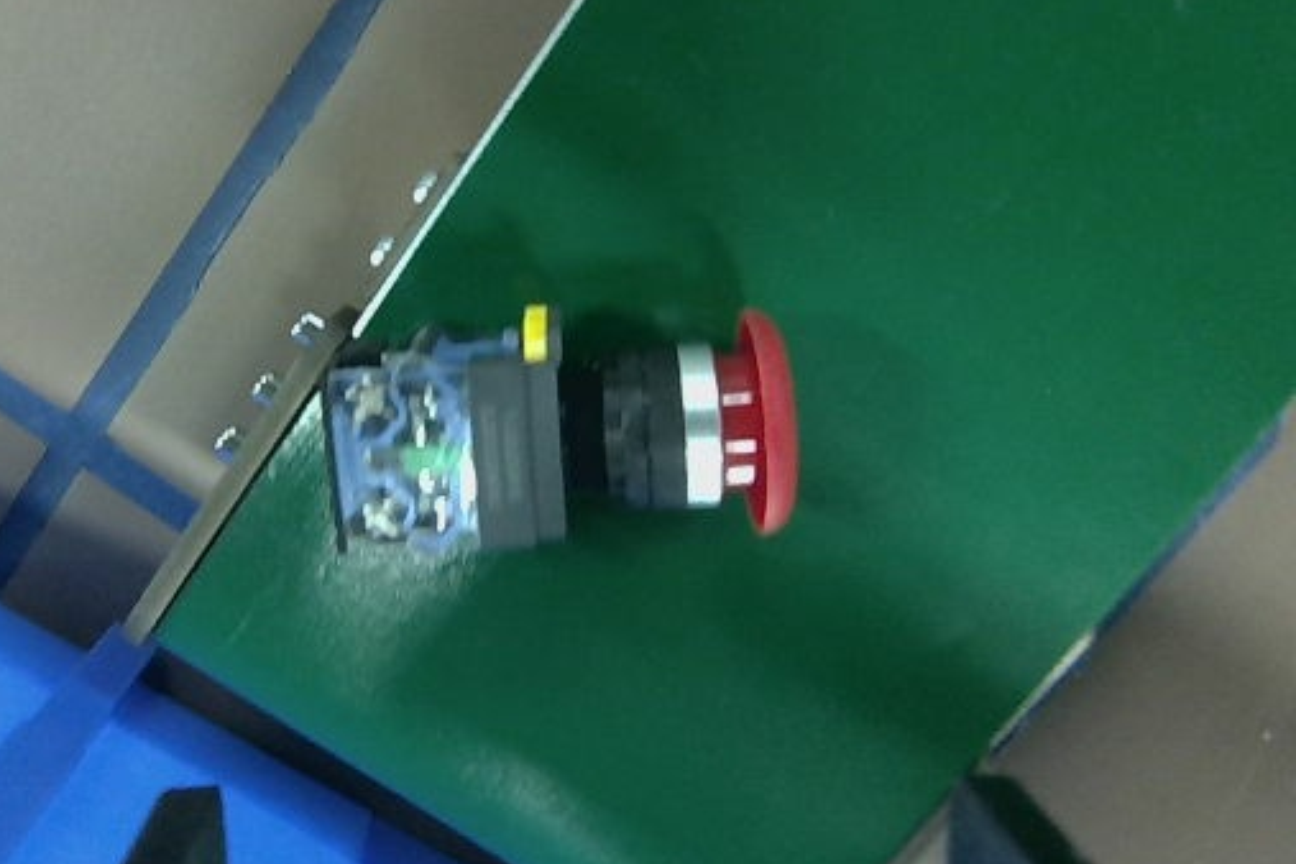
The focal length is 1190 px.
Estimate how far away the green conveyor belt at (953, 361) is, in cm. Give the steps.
True span ≈ 14.5 cm
Edge pixels: (537, 78), (1185, 520)
Span in pixels = √((1185 − 537)² + (520 − 78)²) = 784 px
Depth = focal length × true span ÷ span in pixels = 1190 × 14.5 ÷ 784 = 22.0 cm
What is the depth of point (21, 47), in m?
0.28
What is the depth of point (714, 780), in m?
0.24
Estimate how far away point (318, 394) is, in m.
0.22
